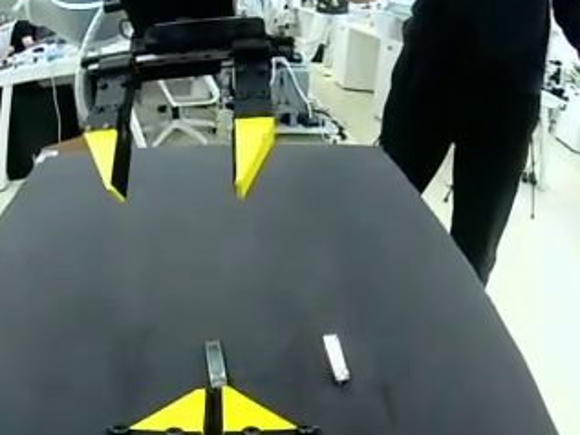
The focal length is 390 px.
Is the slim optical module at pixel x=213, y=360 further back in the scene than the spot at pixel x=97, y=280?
No.

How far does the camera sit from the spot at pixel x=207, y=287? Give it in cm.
Roughly 40.7 centimetres.

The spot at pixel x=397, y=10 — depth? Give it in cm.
287.9 centimetres.

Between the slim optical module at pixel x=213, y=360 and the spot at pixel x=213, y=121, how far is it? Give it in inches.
The distance is about 95.8 inches.

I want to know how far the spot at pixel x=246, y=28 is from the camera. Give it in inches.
Roughly 8.6 inches from the viewpoint.

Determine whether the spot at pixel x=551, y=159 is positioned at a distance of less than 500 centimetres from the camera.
Yes.

